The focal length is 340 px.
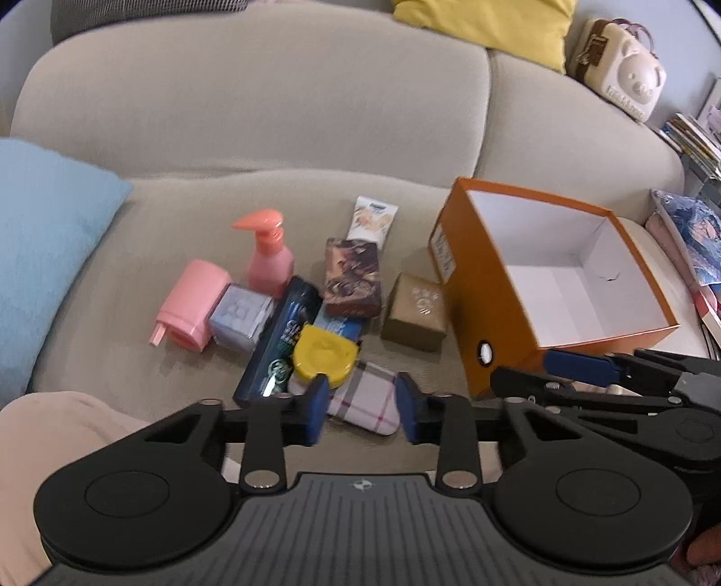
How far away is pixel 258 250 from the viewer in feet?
0.890

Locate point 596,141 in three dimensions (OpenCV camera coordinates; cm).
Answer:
(50.6, -35.1, 55.1)

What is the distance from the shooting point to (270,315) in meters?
0.276

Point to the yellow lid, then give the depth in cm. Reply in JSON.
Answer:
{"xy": [322, 356], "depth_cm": 26.2}

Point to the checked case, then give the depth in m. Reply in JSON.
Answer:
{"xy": [365, 404], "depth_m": 0.261}

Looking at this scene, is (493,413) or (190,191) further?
(190,191)

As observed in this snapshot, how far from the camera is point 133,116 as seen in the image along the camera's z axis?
1.241 feet

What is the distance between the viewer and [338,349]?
0.267m

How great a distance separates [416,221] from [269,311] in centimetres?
25.2

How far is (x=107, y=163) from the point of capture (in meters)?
0.412

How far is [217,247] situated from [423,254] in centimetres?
24.3

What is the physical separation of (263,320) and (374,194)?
27.8 cm

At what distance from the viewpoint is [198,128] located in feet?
1.395

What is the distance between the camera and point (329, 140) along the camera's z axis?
1.588 feet

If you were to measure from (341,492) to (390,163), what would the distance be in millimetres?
540

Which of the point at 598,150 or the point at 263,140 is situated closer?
the point at 263,140

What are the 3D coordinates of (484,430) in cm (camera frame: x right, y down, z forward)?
(3.3, 3.8, 8.6)

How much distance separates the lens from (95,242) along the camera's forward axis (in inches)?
12.17

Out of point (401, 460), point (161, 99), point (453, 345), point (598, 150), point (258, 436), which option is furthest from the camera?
point (598, 150)
